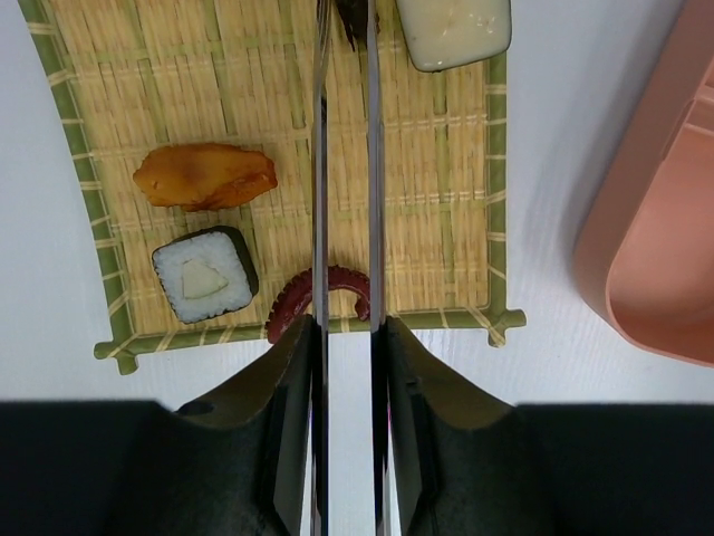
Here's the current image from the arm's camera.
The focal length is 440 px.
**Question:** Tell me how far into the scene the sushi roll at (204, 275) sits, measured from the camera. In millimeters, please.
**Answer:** It's roughly 210 millimeters from the lens.

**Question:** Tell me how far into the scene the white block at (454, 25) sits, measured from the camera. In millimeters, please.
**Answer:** It's roughly 173 millimeters from the lens.

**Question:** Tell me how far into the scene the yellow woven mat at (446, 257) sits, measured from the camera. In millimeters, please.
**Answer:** It's roughly 227 millimeters from the lens.

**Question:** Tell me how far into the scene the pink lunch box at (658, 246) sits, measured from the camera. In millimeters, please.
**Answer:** It's roughly 230 millimeters from the lens.

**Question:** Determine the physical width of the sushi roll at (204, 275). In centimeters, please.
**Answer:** 4.4 centimeters or so.

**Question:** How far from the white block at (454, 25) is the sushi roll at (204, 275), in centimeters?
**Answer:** Close to 15.6 centimeters.

